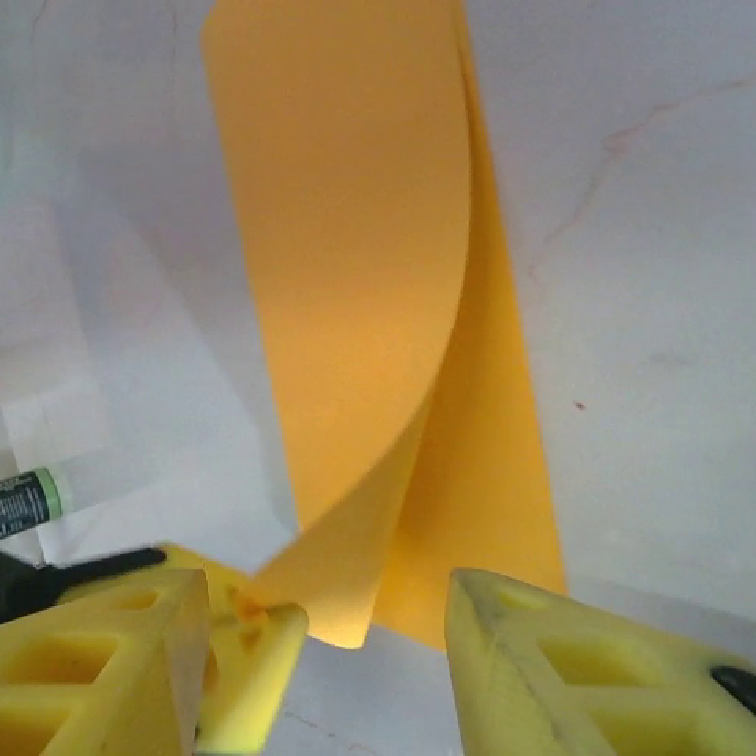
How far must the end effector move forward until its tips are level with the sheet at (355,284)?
The sheet at (355,284) is 95 mm ahead.
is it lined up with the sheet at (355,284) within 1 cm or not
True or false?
false
